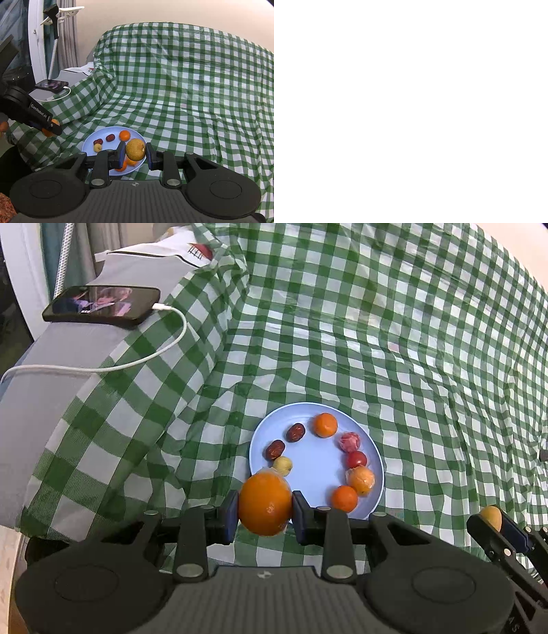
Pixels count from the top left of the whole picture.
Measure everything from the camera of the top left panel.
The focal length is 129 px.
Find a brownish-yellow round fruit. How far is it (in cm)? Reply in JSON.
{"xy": [136, 149], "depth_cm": 12.7}
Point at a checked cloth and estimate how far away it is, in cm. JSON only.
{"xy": [188, 85], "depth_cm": 62.0}
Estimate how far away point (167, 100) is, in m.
0.65
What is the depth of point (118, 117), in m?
0.52
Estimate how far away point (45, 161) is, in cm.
29.4
